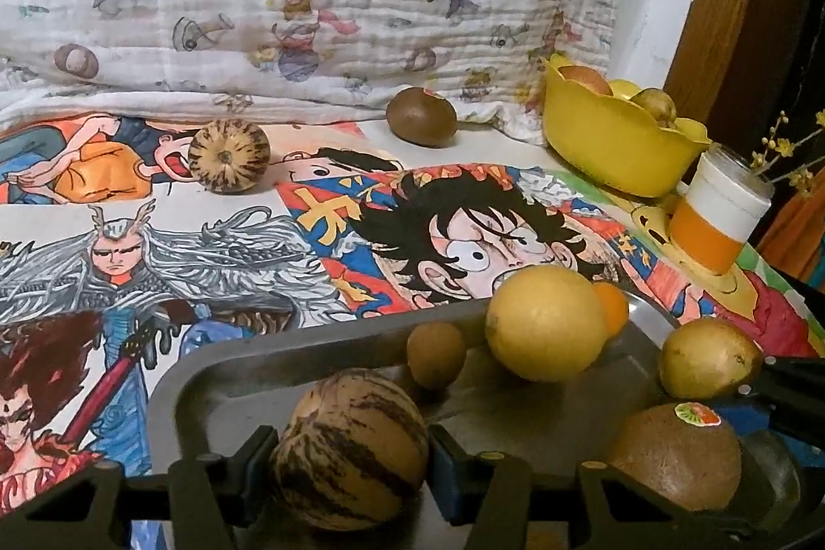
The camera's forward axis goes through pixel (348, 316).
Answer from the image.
Output the position of the cup relative to the camera: x, y, z in inches, axes x forward, y right, z down.
12.2, 12.9, -3.8

